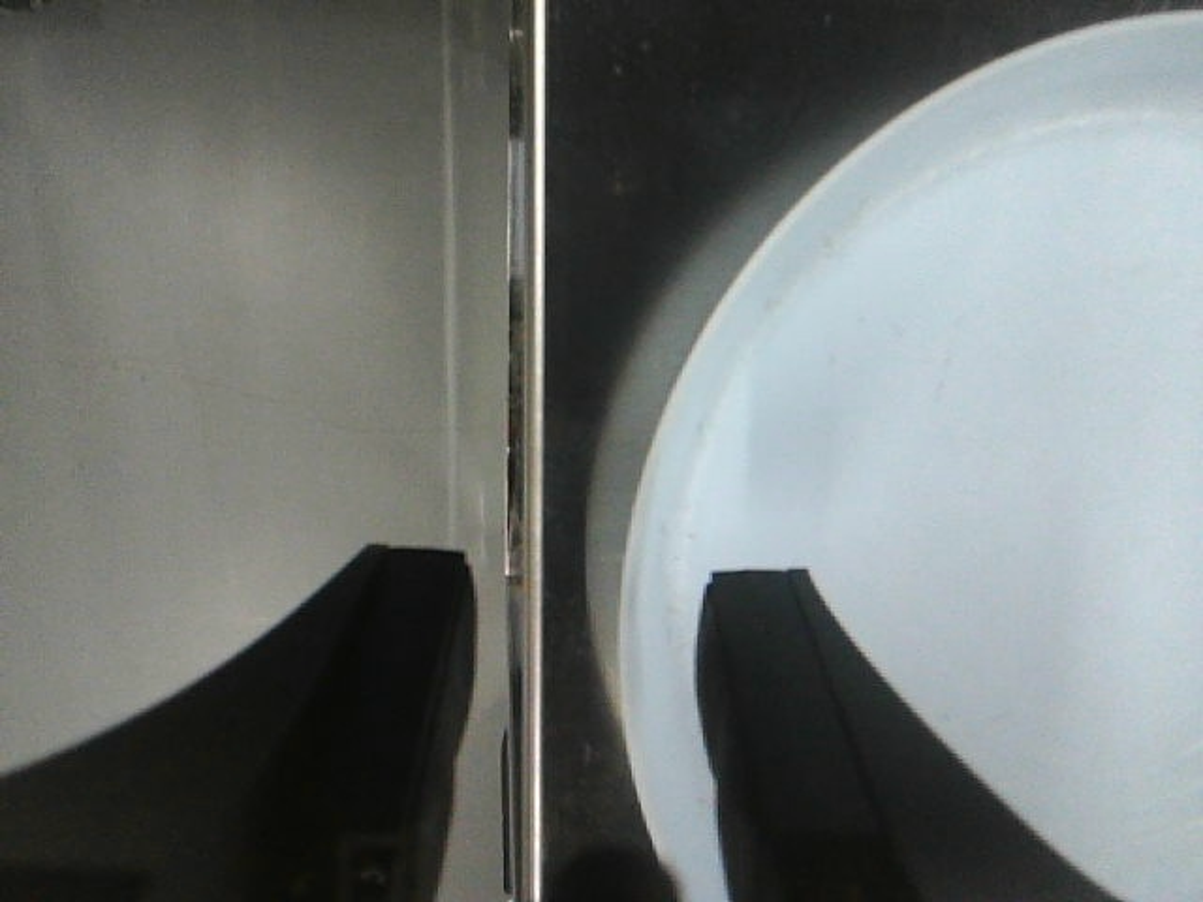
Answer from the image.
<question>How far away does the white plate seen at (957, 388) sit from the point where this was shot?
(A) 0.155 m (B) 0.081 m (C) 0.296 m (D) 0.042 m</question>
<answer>(A)</answer>
